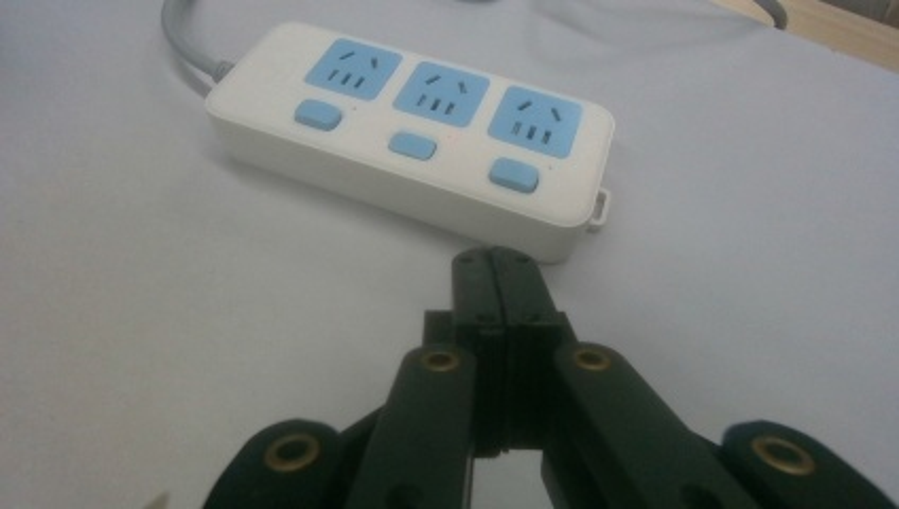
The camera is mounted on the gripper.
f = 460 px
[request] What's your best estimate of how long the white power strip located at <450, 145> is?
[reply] 17.5 centimeters
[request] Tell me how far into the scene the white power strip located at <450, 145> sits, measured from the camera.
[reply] 18.5 centimeters
